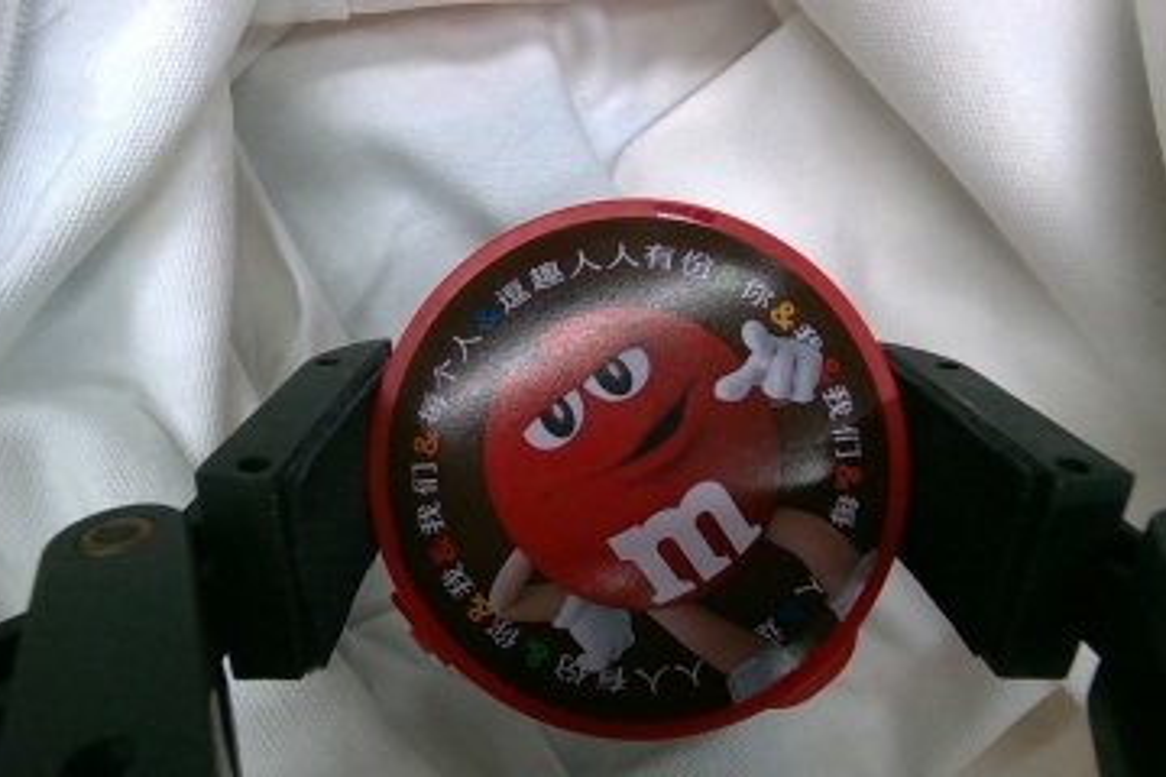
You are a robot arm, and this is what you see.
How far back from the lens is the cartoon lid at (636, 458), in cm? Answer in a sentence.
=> The range from the camera to the cartoon lid at (636, 458) is 8.5 centimeters.
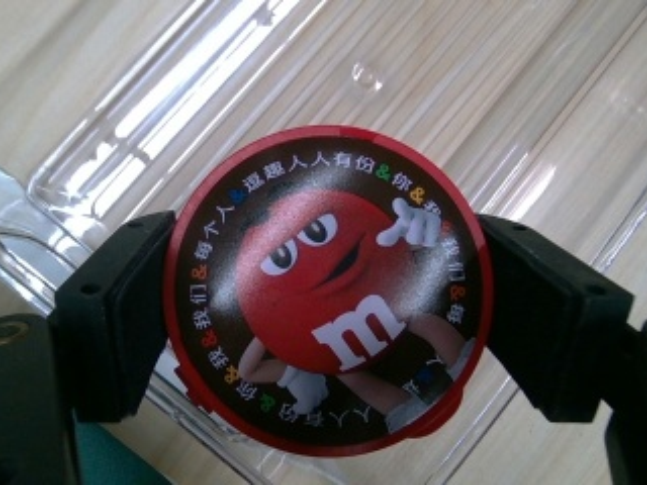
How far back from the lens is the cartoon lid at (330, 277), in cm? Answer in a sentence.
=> The range from the camera to the cartoon lid at (330, 277) is 8.6 centimeters.
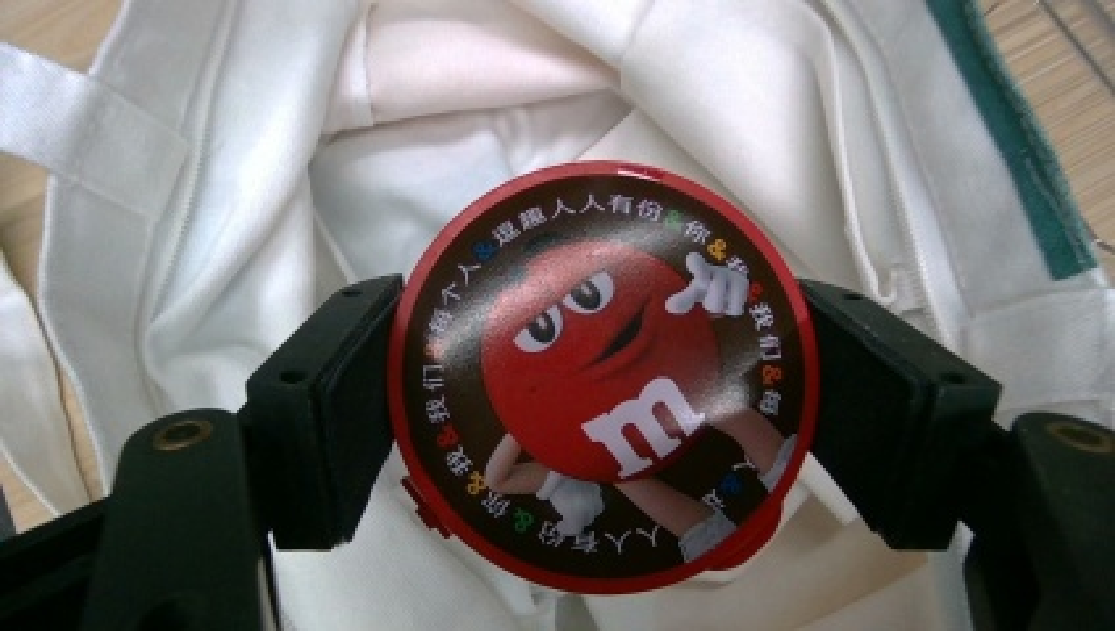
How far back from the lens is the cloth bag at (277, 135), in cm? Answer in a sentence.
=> The range from the camera to the cloth bag at (277, 135) is 17.1 centimeters.
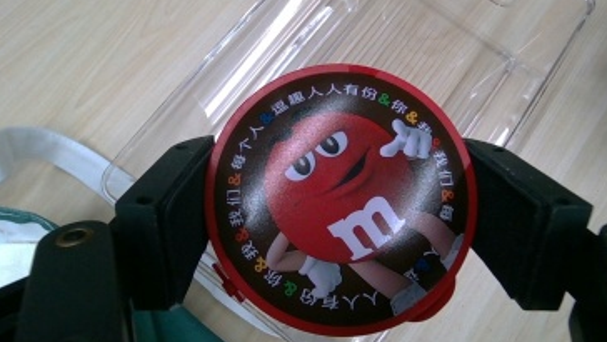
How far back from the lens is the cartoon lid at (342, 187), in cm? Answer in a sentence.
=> The range from the camera to the cartoon lid at (342, 187) is 8.7 centimeters.
